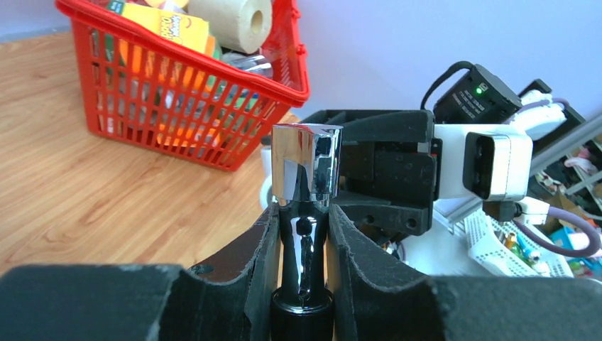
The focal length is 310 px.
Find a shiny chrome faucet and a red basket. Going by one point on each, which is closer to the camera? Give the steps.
Shiny chrome faucet: at (306, 143), depth ≈ 11.4 cm
Red basket: at (206, 127), depth ≈ 49.1 cm
Compare the depths: 11.4 < 49.1
Closer to the camera: shiny chrome faucet
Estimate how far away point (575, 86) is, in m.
0.64
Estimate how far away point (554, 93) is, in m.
0.66
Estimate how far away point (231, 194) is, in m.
0.57
